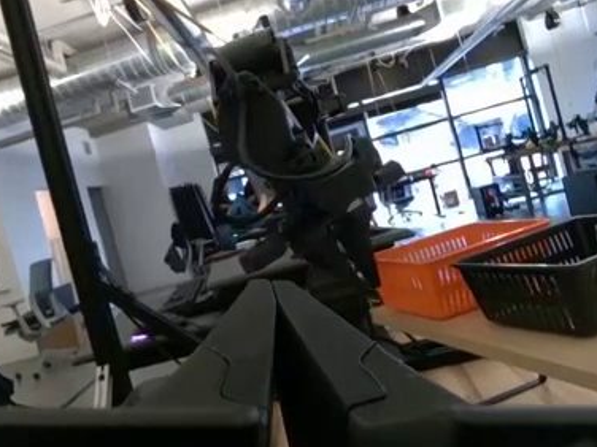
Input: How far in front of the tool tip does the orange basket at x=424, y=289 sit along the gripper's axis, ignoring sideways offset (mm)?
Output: 315 mm or so.
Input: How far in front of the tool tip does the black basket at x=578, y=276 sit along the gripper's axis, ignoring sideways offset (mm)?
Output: 195 mm or so.
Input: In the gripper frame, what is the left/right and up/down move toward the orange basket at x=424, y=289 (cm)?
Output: Shift 16.7 cm right and 17.5 cm down.
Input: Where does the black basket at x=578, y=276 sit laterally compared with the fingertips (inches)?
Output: Close to 8.4 in right.
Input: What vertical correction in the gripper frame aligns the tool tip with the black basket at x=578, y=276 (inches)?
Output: The gripper should go 3.9 in down.
